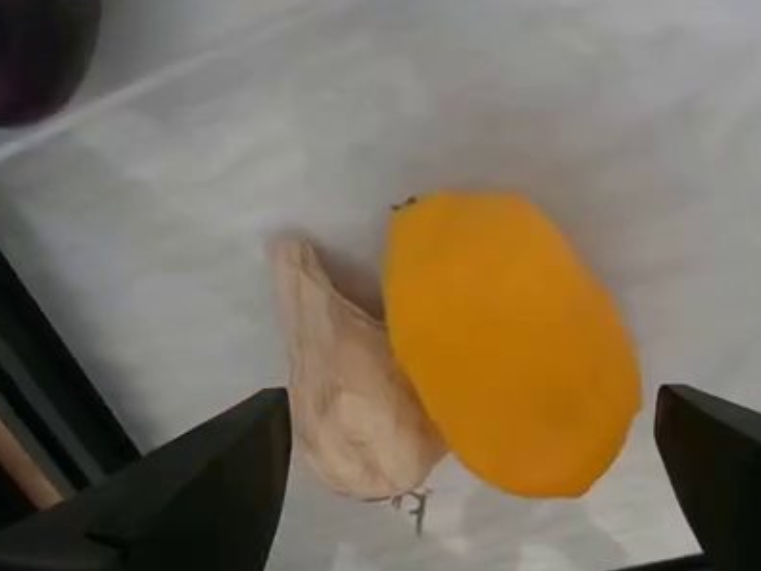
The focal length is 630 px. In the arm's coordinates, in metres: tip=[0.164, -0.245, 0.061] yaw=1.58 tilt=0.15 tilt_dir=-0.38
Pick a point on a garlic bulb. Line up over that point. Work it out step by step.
Garlic bulb: at (346, 391)
Going straight down, the gripper lands at: (467, 333)
Error right in the picture ≈ -0.029 m
Error up in the picture ≈ -0.023 m
Picture right, in the arm's axes = (cos(yaw), sin(yaw)) = (cos(1.58), sin(1.58)) = (-0.009, 1.000)
Picture up, in the arm's axes = (-sin(yaw), cos(yaw)) = (-1.000, -0.009)
Move = error right × picture right + error up × picture up = -0.029 × (-0.009, 1.000) + (-0.023) × (-1.000, -0.009) = (0.023, -0.029) m
Target = tip + move = (0.164, -0.245) + (0.023, -0.029) = (0.187, -0.274) m
Distance to move = √(0.023² + (-0.029)²) = 0.037 m
Lined up before the move (within 0.02 m)? 0.037 ≥ 0.02, so no
